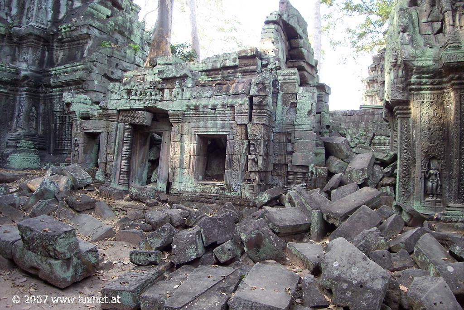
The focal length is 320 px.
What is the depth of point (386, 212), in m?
5.449
